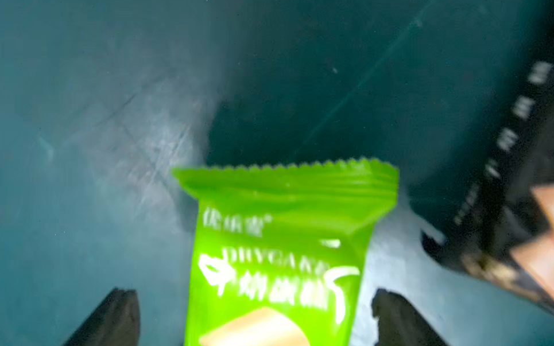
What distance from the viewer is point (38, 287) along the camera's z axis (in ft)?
0.43

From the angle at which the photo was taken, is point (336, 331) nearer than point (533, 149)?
No

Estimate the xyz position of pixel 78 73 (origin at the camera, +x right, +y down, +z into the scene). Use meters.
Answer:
(-0.054, -0.025, 0.099)

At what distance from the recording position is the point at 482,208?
98 millimetres

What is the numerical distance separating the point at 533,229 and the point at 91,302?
0.12 m

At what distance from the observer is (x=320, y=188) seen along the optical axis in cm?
9.1

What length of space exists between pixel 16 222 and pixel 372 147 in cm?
11.0

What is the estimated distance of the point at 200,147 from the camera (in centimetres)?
10.5

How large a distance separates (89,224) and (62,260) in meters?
0.02

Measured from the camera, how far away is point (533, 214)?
3.48 inches

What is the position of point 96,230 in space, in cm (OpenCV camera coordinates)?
(-5.5, 1.5, 11.9)

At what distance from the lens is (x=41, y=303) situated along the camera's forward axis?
0.13m

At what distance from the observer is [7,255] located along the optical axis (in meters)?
0.13

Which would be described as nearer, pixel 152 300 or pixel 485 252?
pixel 485 252

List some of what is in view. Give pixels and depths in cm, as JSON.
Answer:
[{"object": "green packet", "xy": [282, 217], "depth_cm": 9.5}]

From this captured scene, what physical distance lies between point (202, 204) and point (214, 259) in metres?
0.01

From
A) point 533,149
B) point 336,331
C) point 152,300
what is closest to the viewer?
point 533,149

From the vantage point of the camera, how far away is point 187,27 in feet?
0.30
